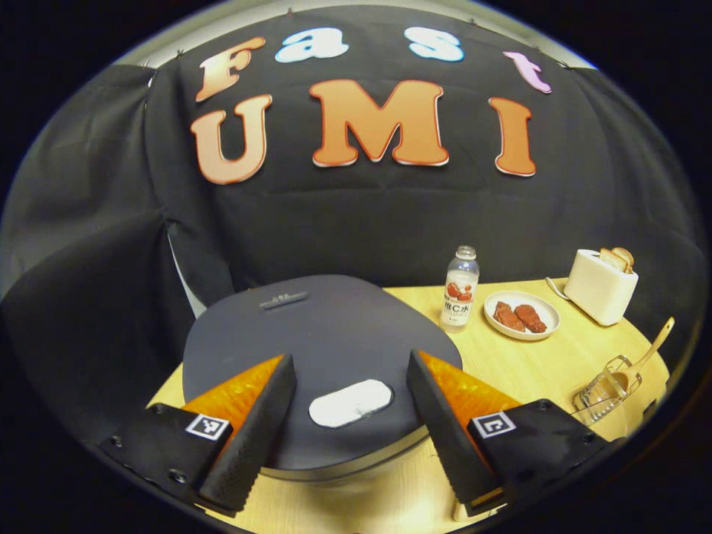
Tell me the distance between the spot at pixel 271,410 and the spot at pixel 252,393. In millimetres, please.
It's about 14 mm.
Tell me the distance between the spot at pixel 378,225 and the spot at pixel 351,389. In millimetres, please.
It's about 553 mm.
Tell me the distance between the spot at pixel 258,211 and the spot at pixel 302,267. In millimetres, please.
It's about 244 mm.
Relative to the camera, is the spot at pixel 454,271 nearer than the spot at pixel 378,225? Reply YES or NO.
YES
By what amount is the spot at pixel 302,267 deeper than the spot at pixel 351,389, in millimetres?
588 mm, approximately.
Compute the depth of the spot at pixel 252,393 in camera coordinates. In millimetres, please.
97 mm or so.
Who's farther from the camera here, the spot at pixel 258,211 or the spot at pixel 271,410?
That's the spot at pixel 258,211.
